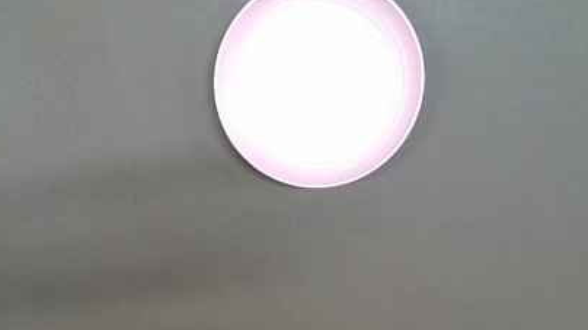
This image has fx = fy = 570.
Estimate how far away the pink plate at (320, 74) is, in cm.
53.7
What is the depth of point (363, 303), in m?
0.60
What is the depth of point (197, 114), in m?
0.56
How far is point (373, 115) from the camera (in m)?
0.54
